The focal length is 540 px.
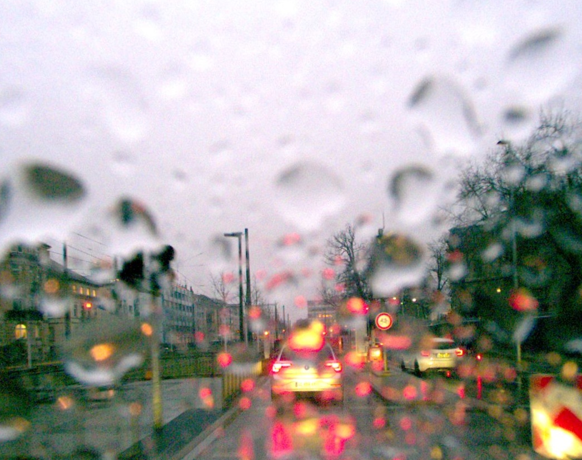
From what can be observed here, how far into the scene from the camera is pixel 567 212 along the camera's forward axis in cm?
3421

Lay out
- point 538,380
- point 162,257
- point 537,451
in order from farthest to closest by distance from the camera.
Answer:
point 162,257 > point 538,380 > point 537,451

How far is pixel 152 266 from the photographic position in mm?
8959

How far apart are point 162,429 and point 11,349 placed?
204 ft

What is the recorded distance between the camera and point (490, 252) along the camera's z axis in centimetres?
536

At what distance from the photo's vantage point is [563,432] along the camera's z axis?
4.82m

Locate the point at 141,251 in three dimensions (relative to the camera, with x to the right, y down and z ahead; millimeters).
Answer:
(-2447, 372, 9016)

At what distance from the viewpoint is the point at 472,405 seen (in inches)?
201

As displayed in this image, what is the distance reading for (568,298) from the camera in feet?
118

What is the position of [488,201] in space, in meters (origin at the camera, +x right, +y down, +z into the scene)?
(1.98, -0.26, 5.45)

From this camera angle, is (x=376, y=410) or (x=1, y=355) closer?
(x=376, y=410)

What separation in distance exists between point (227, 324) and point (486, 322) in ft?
65.3

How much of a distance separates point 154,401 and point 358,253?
37.8 ft

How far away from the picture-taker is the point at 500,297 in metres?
5.23

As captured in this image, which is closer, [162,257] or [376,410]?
[162,257]

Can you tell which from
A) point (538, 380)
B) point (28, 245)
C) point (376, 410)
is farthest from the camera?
point (28, 245)

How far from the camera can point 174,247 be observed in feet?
29.7

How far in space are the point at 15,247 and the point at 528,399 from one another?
75409 mm

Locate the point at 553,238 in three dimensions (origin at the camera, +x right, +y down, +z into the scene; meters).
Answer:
(18.29, 0.65, 37.47)

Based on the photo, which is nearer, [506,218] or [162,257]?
[506,218]

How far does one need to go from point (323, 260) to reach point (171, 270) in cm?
1066

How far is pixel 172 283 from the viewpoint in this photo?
9051mm

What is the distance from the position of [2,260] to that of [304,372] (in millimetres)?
67884
